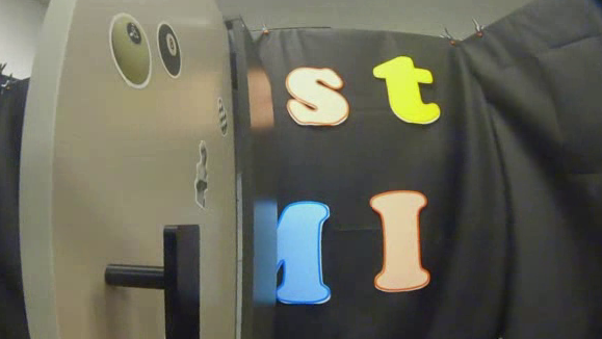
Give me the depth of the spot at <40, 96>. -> 8.4 cm from the camera.
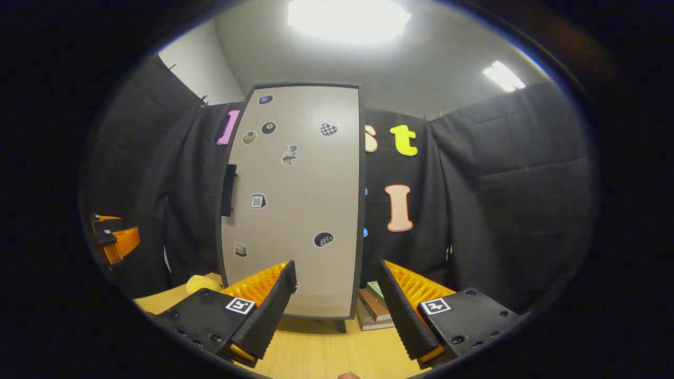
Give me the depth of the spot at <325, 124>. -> 41.4 cm from the camera.
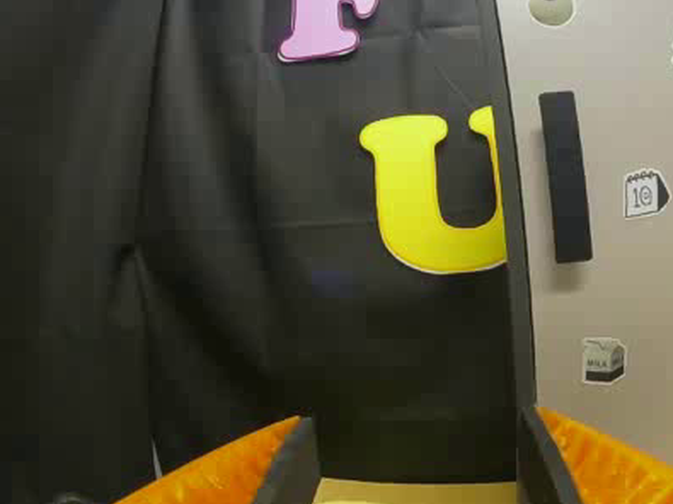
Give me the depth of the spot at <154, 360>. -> 104.1 cm from the camera.
